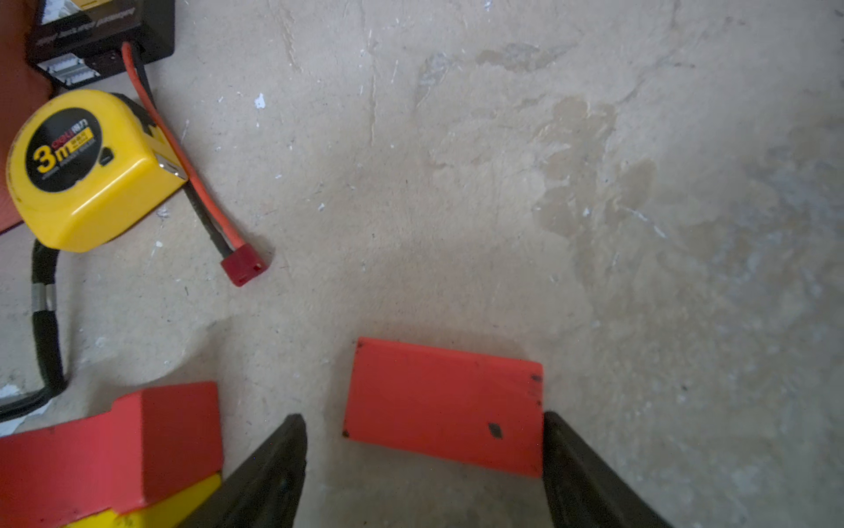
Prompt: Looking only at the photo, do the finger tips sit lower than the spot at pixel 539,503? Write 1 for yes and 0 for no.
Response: 0

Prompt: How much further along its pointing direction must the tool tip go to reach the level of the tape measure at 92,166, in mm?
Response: 61 millimeters

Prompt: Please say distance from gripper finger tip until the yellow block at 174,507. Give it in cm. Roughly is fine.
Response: 8 centimeters

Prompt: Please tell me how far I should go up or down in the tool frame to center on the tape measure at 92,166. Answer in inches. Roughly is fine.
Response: up: 3 inches

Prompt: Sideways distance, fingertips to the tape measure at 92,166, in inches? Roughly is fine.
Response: left: 5 inches

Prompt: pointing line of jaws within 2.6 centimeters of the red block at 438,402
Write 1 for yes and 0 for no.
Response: 1

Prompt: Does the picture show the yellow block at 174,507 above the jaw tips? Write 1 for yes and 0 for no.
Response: 0

